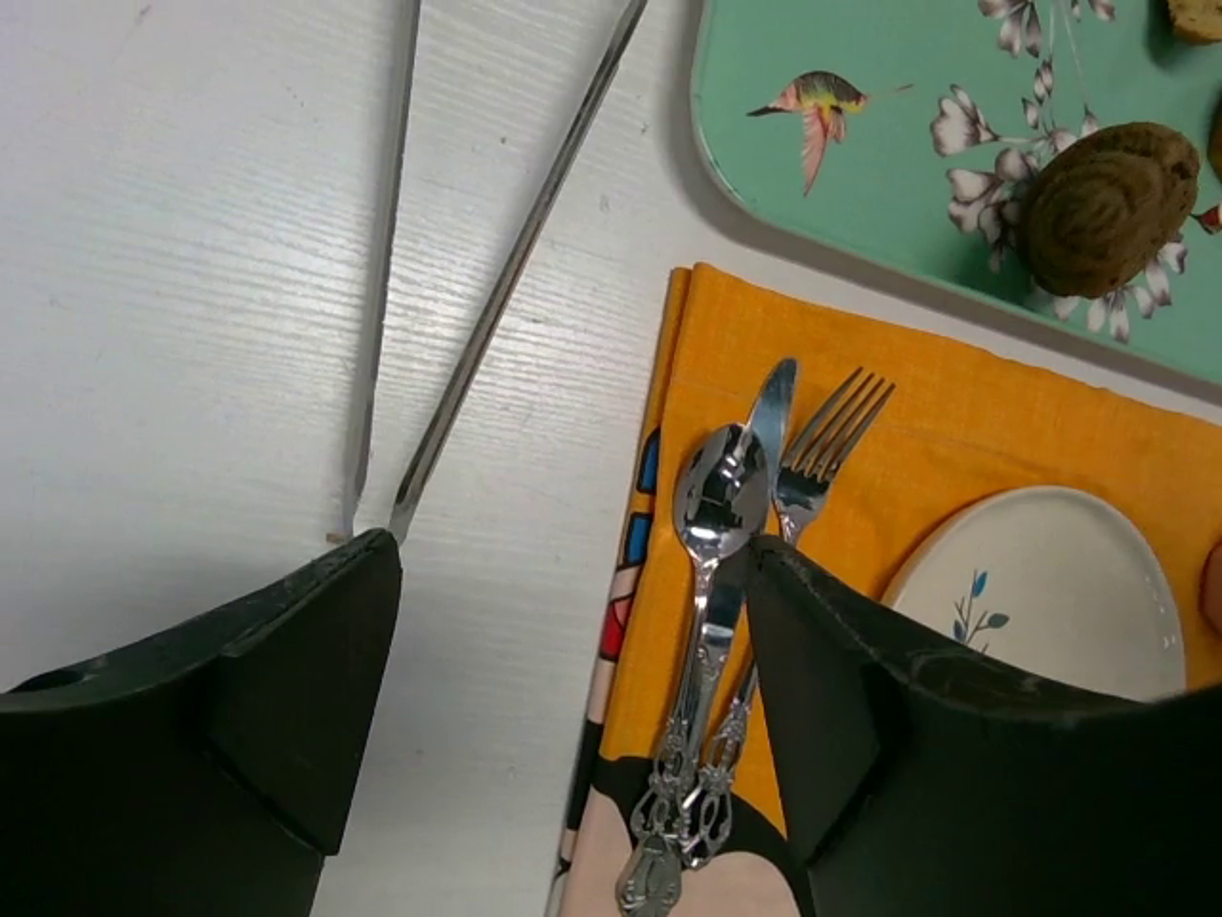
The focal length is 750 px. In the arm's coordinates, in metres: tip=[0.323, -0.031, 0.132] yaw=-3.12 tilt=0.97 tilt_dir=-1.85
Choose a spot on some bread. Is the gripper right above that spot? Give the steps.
Bread: pixel (1110, 201)
Where the gripper would land: (449, 521)
Gap right in the image: about 0.249 m
Gap up in the image: about 0.125 m
Image right, in the arm's axes = (cos(yaw), sin(yaw)) = (cos(-3.12), sin(-3.12)) = (-1.000, -0.022)
Image up, in the arm's axes = (-sin(yaw), cos(yaw)) = (0.022, -1.000)
Move = gap right * image right + gap up * image up = 0.249 * (-1.000, -0.022) + 0.125 * (0.022, -1.000) = (-0.246, -0.130) m
New position = tip + move = (0.323, -0.031) + (-0.246, -0.130) = (0.077, -0.161) m
Distance to move = sqrt((-0.246)^2 + (-0.130)^2) = 0.278 m
Lined up (within 0.02 m)? 0.278 >= 0.02, so no
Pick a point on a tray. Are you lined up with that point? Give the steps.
Tray: pixel (898, 157)
Where the gripper would land: (449, 521)
Gap right in the image: about 0.188 m
Gap up in the image: about 0.153 m
Image right, in the arm's axes = (cos(yaw), sin(yaw)) = (cos(-3.12), sin(-3.12)) = (-1.000, -0.022)
Image up, in the arm's axes = (-sin(yaw), cos(yaw)) = (0.022, -1.000)
Move = gap right * image right + gap up * image up = 0.188 * (-1.000, -0.022) + 0.153 * (0.022, -1.000) = (-0.185, -0.157) m
New position = tip + move = (0.323, -0.031) + (-0.185, -0.157) = (0.138, -0.188) m
Distance to move = sqrt((-0.185)^2 + (-0.157)^2) = 0.243 m
Lined up (within 0.02 m)? 0.243 >= 0.02, so no
